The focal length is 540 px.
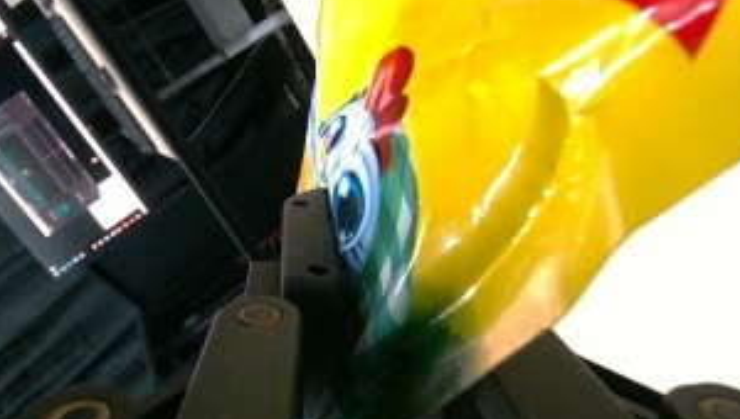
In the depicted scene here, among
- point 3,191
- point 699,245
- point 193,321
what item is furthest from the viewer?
point 193,321

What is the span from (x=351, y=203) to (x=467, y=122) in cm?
3.3

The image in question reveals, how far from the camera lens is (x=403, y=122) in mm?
85

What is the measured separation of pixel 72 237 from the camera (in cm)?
153.7

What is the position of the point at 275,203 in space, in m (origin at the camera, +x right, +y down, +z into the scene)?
(-0.370, -0.023, 2.055)

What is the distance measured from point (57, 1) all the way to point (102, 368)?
4.421ft

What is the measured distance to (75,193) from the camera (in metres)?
1.530

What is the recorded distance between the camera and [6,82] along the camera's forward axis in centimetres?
143.4

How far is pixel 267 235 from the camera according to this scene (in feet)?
6.890

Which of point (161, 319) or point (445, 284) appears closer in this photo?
point (445, 284)

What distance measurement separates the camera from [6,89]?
1435 mm

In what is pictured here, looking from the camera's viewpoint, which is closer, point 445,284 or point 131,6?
point 445,284

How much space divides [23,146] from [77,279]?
0.600m

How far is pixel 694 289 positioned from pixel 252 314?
347mm

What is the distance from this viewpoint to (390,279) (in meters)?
0.079

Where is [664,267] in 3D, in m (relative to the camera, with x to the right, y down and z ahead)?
(0.184, 0.037, 0.355)

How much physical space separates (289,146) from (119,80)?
81.5 cm

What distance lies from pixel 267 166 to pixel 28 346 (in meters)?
1.100

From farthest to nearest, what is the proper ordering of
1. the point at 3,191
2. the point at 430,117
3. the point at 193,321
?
the point at 193,321 → the point at 3,191 → the point at 430,117

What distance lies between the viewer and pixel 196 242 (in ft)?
5.890

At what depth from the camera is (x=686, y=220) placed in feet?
1.048

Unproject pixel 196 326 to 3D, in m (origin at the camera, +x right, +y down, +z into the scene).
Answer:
(-0.591, 0.398, 1.755)

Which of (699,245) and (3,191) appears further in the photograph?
(3,191)
